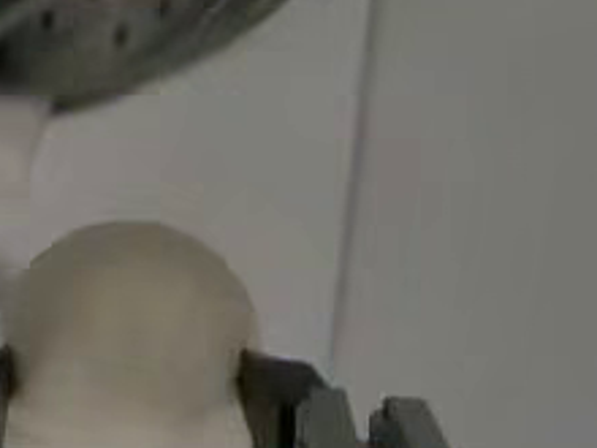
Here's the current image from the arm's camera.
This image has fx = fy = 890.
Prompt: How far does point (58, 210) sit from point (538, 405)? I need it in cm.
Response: Roughly 35.4 cm.

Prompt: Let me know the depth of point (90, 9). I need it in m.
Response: It's about 0.357 m away.

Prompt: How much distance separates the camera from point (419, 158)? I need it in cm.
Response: The depth is 60.2 cm.

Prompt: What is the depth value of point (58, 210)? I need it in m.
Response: 0.500 m from the camera.

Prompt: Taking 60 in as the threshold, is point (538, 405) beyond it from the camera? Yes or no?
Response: No

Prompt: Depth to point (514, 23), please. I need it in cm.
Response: 63.1 cm, roughly.

